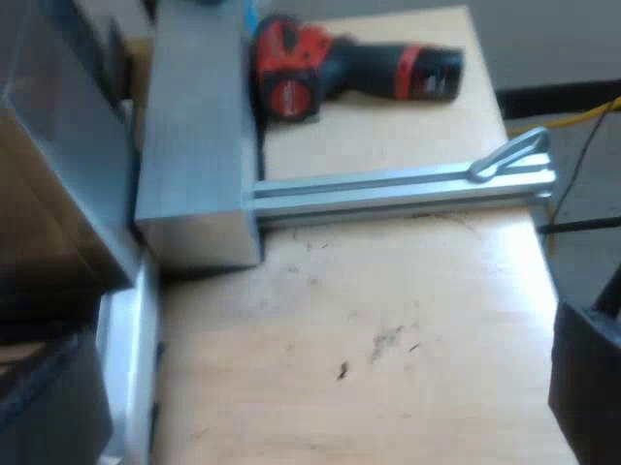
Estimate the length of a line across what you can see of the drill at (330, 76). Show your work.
Real span ~ 18.6 cm
Edge pixels: (255, 62), (450, 99)
Span in pixels = sqrt((450 - 255)**2 + (99 - 62)**2) = 198 px
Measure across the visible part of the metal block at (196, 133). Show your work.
Real span ~ 9.0 cm
Edge pixels: (145, 135), (255, 132)
Span in pixels = sqrt((255 - 145)**2 + (135 - 132)**2) = 110 px
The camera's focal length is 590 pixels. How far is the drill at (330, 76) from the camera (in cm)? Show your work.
Depth = focal length * real span / span in pixels = 590 * 18.6 / 198 = 55.4 cm
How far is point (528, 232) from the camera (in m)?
0.48
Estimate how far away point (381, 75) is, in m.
0.56
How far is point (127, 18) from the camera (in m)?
0.67
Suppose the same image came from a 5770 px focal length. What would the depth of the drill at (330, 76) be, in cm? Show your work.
Depth = focal length * real span / span in pixels = 5770 * 18.6 / 198 = 542.0 cm
